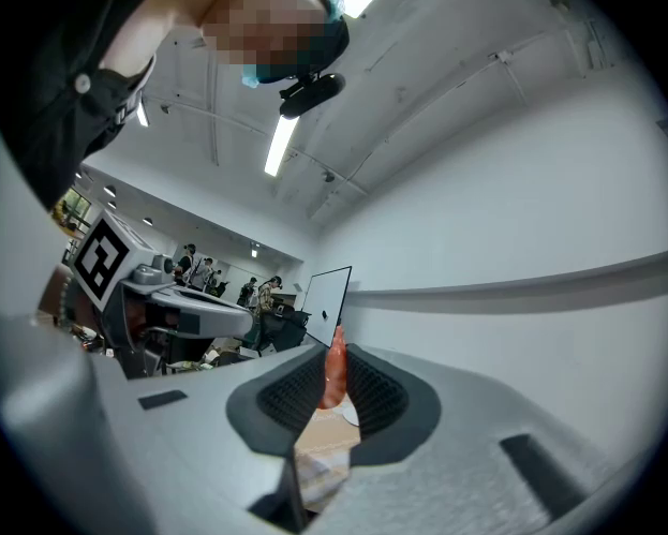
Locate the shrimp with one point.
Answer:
(334, 372)

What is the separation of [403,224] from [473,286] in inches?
35.06

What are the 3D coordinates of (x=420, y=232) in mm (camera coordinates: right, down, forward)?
(732, -299, 1256)

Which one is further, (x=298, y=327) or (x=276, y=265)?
(x=276, y=265)

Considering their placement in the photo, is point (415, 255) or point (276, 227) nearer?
point (415, 255)

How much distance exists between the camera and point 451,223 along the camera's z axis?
101.3 cm

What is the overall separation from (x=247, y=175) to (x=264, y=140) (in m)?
1.224

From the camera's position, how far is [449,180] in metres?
1.112

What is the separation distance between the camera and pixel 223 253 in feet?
15.476

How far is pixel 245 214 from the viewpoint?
3.100 meters

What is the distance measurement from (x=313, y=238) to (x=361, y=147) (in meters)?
2.250

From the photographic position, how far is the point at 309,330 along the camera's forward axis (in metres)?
2.066

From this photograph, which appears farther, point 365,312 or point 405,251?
point 365,312

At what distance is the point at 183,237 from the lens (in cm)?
421.0

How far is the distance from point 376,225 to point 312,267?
2.047m

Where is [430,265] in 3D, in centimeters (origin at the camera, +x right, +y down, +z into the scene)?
(70.0, -1.5, 107.5)

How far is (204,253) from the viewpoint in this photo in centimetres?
445.8

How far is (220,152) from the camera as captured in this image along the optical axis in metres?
2.530
